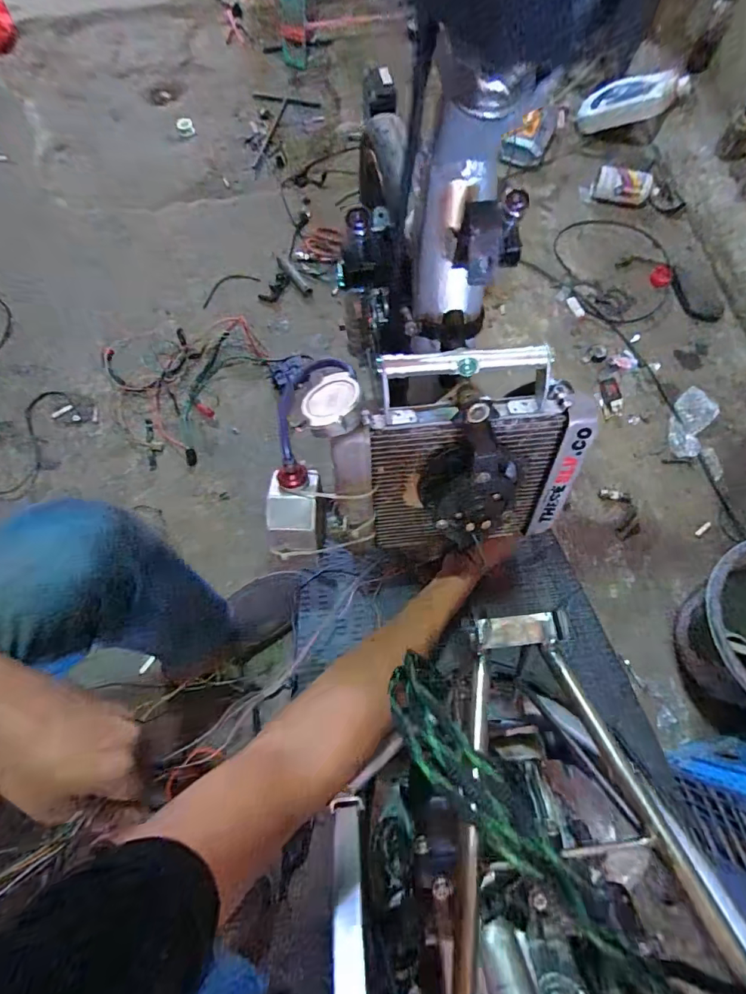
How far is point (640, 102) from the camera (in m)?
1.12
